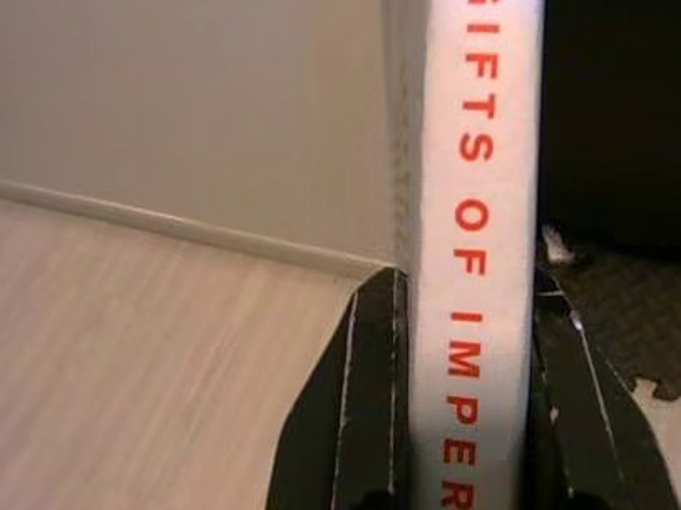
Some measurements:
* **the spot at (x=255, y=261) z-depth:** 102.9 cm
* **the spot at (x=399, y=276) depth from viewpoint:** 8.5 cm
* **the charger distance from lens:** no charger visible
